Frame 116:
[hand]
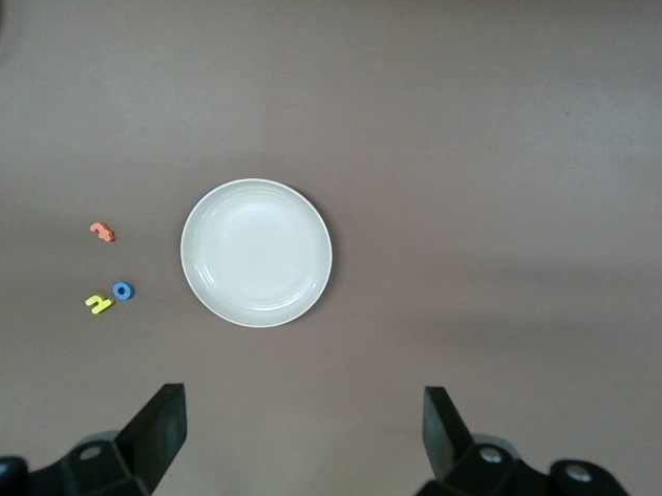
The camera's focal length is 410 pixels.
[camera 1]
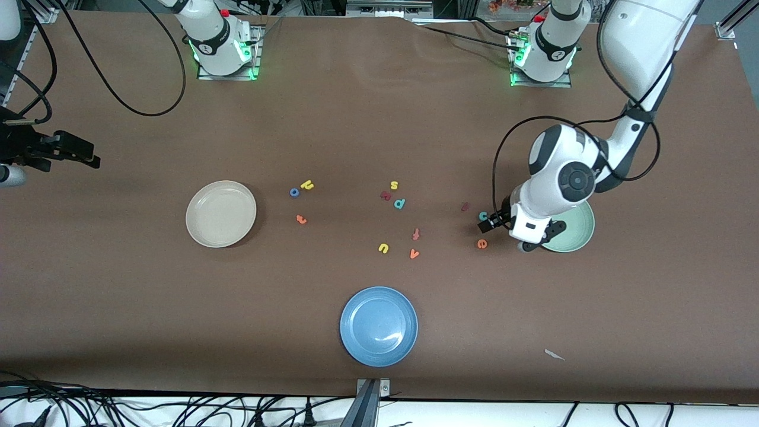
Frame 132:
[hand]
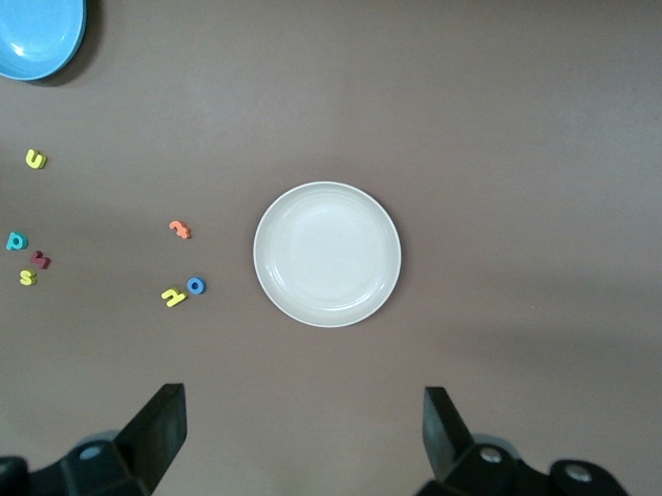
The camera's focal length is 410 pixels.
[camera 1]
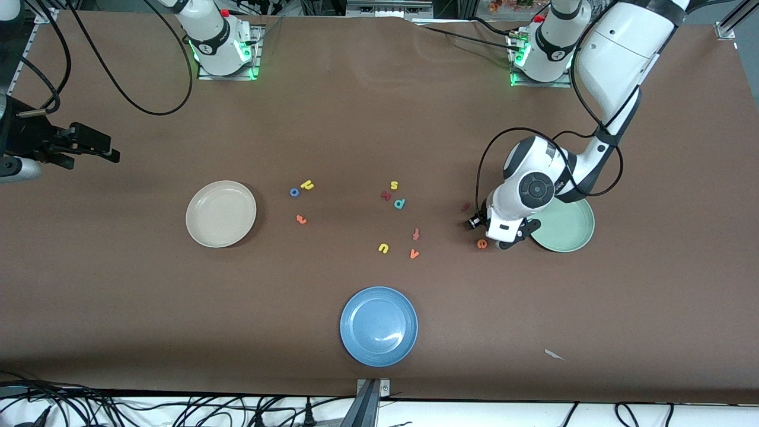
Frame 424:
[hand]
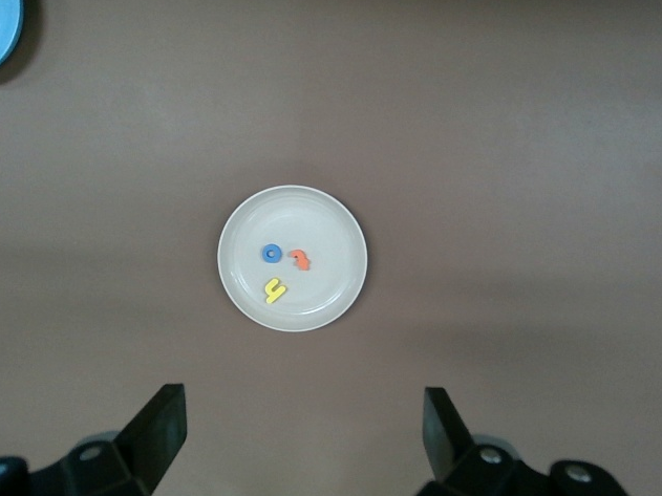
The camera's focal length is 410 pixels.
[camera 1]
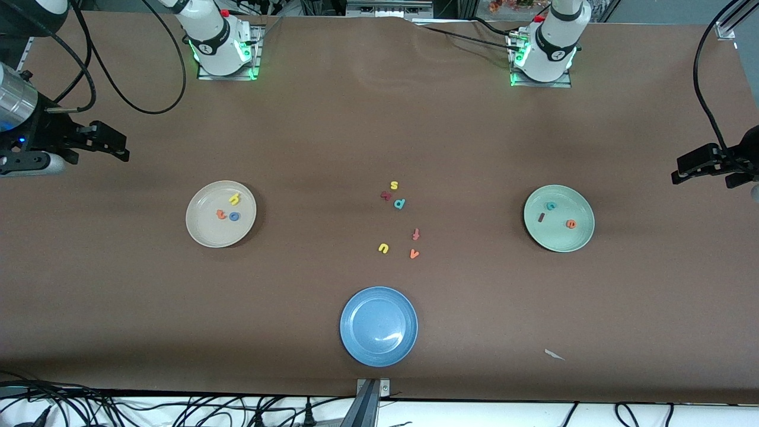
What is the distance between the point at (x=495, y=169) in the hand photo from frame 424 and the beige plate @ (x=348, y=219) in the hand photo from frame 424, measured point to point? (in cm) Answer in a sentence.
Taking depth into account, the point at (x=495, y=169) in the hand photo from frame 424 and the beige plate @ (x=348, y=219) in the hand photo from frame 424 are 20.6 cm apart.
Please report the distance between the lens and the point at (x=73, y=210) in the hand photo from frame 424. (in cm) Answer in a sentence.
The point at (x=73, y=210) in the hand photo from frame 424 appears at a camera distance of 56.5 cm.
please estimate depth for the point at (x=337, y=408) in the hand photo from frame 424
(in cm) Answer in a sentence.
The distance between the lens and the point at (x=337, y=408) in the hand photo from frame 424 is 60.2 cm.
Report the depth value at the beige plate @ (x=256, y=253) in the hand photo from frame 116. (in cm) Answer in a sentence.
The camera is separated from the beige plate @ (x=256, y=253) in the hand photo from frame 116 by 55.1 cm.
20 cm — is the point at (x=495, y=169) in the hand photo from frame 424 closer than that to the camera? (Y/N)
N
